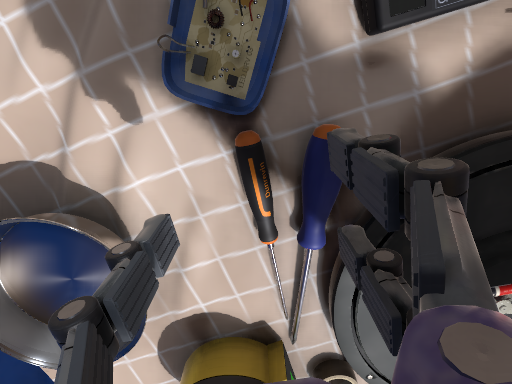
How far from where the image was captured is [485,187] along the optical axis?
0.209m

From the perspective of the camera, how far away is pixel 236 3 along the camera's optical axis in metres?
0.189

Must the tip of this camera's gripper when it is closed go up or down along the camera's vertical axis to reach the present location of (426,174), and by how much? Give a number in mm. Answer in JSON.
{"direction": "up", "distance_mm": 22}

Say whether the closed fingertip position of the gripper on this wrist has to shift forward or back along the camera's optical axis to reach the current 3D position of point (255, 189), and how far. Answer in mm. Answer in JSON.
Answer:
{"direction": "forward", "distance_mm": 72}

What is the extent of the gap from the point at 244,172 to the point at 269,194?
0.087 ft

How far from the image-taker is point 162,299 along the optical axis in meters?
0.281

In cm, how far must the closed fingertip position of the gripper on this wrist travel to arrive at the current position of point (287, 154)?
10.0

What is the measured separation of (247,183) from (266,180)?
0.014 metres

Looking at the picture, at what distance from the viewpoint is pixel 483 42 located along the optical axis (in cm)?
20.1

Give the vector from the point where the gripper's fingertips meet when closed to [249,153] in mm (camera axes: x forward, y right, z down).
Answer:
(61, -3, -45)

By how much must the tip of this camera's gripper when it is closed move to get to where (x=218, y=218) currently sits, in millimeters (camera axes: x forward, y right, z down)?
(103, -30, 5)

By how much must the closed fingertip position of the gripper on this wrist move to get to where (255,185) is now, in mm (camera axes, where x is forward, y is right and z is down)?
(71, 1, -23)

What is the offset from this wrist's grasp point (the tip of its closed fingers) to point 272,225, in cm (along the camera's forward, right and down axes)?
(9.1, 1.5, 0.9)

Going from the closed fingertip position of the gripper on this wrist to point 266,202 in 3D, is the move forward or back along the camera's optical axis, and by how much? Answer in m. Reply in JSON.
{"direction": "forward", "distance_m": 0.078}

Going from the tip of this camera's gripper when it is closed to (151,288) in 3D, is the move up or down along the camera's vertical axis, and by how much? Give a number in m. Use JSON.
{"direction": "down", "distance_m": 0.024}

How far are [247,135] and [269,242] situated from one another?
9.0 centimetres

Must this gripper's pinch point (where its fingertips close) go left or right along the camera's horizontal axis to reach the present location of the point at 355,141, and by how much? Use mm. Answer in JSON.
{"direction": "right", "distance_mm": 41}

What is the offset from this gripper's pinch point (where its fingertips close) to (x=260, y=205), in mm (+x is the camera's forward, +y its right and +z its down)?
(78, 5, -8)

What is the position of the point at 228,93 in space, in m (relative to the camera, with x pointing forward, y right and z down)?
(0.209, -0.020, -0.071)

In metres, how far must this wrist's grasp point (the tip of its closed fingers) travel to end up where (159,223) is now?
0.048
